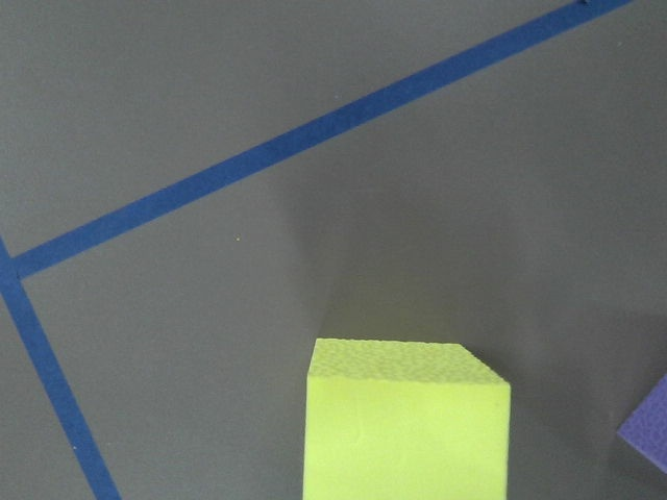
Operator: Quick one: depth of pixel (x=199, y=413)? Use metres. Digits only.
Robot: 0.208
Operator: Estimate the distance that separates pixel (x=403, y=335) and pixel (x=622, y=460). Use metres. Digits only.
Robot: 0.109
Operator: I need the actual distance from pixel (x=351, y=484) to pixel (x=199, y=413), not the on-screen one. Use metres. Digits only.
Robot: 0.091
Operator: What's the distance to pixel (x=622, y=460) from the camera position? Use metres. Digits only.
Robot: 0.207
